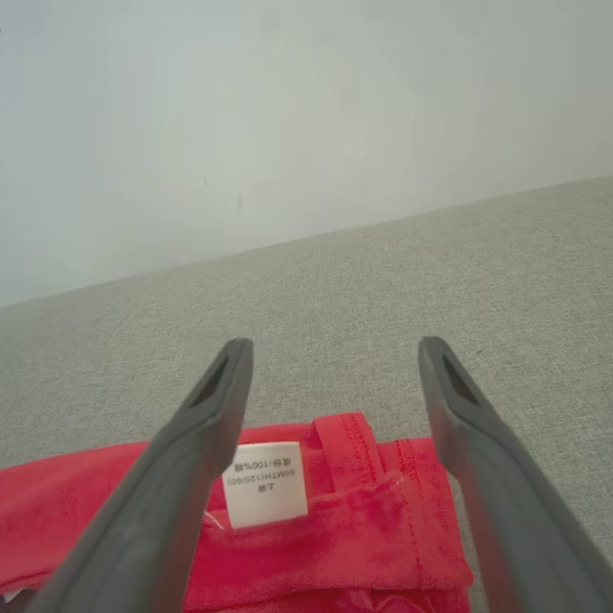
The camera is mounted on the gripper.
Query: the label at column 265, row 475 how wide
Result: 2.6 cm
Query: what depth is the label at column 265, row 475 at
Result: 13.5 cm
